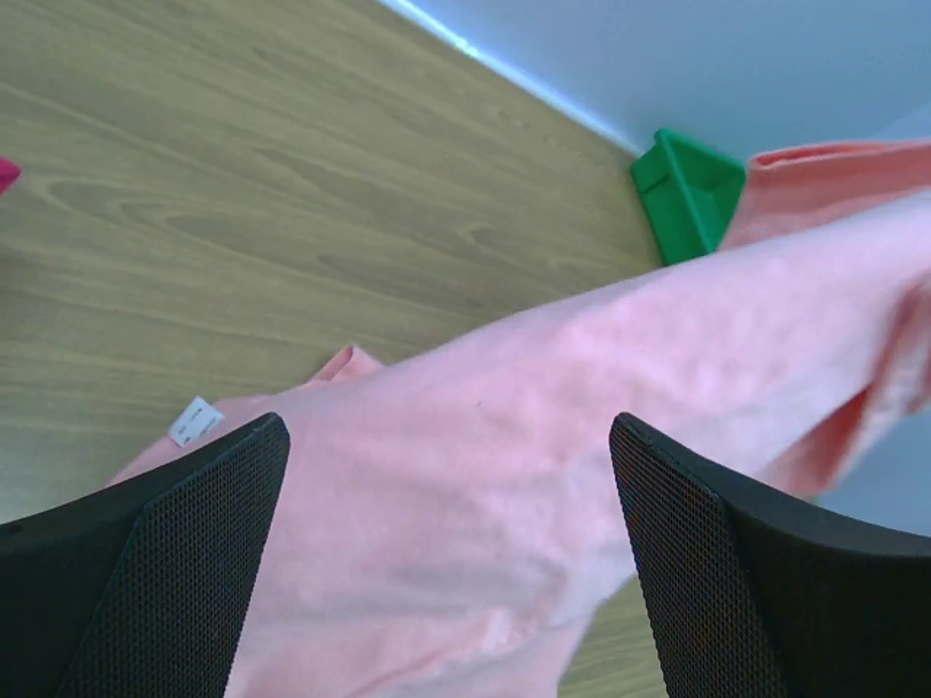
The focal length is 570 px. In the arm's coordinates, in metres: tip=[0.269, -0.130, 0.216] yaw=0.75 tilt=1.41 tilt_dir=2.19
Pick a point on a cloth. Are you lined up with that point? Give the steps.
Cloth: pixel (8, 167)
Going straight down, the gripper lands at: (219, 540)
Offset right in the picture ≈ -0.126 m
Offset up in the picture ≈ 0.115 m
Picture right, in the arm's axes = (cos(yaw), sin(yaw)) = (cos(0.75), sin(0.75)) = (0.732, 0.682)
Picture up, in the arm's axes = (-sin(yaw), cos(yaw)) = (-0.682, 0.732)
Move = offset right * picture right + offset up * picture up = -0.126 * (0.732, 0.682) + 0.115 * (-0.682, 0.732) = (-0.171, -0.002) m
Goal = tip + move = (0.269, -0.130) + (-0.171, -0.002) = (0.098, -0.132) m
Length of the move = sqrt((-0.171)^2 + (-0.002)^2) = 0.171 m
Lined up (within 0.02 m)? 0.171 >= 0.02, so no
